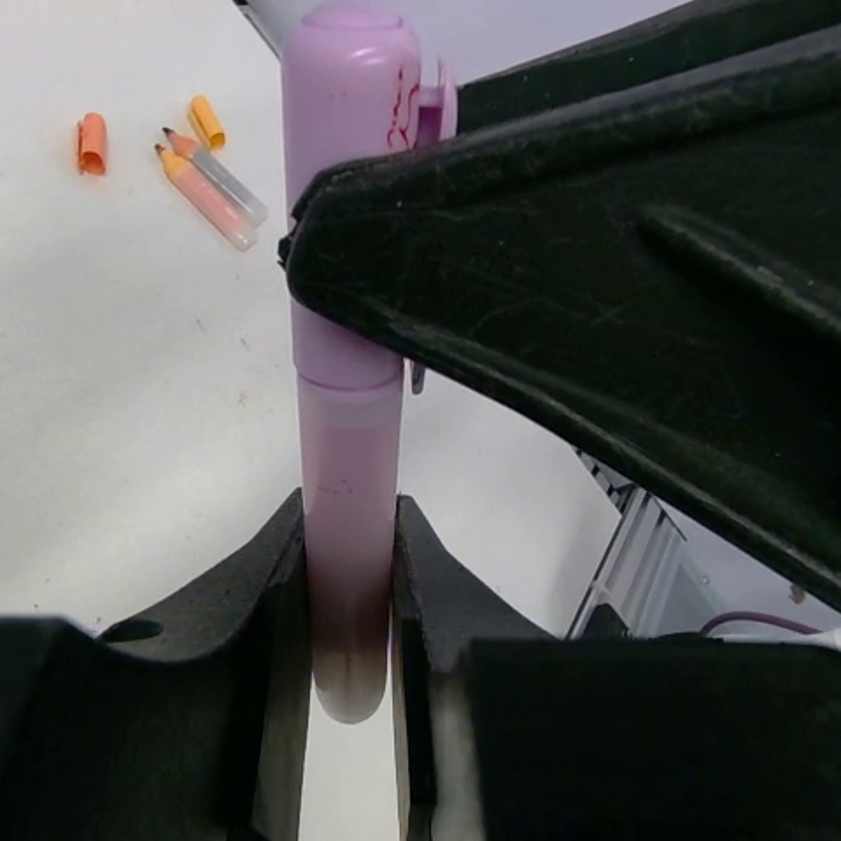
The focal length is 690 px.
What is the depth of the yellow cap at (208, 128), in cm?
56.2
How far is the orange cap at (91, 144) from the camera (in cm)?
49.1
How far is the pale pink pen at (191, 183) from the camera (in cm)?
52.6
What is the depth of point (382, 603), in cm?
12.0
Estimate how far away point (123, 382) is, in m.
0.447
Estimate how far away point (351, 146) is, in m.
0.069
